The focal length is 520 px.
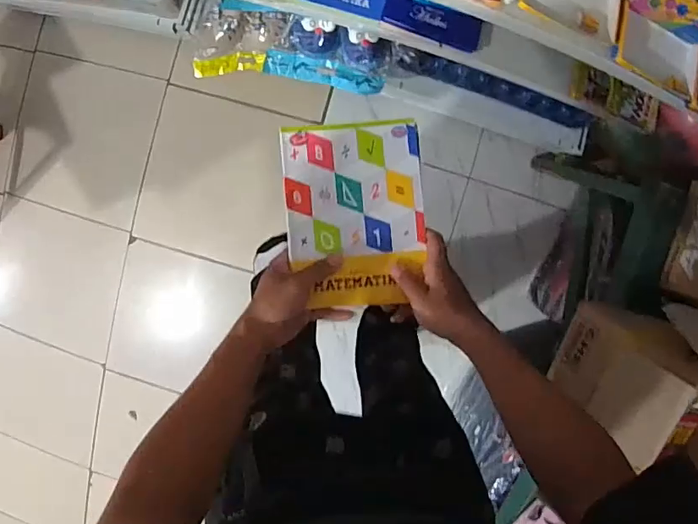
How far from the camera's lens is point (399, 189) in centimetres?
60.4

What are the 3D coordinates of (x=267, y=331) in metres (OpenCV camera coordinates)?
(-0.083, 0.072, 0.530)

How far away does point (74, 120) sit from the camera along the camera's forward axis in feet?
3.900

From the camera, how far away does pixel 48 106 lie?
3.831 feet

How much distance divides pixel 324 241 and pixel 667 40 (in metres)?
0.541

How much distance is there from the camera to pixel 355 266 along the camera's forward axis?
0.599m

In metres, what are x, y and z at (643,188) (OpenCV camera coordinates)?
(0.566, -0.124, 0.874)

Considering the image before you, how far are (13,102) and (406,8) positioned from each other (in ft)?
3.540

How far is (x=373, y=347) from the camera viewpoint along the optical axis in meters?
1.117

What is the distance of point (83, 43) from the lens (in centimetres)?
113.7

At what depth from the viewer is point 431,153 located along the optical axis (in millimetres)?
1301

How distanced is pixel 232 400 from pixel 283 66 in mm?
727

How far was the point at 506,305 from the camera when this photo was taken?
1431 mm

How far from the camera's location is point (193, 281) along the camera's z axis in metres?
2.439

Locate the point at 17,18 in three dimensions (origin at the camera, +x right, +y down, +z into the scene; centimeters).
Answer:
(-89.7, -65.2, 109.6)
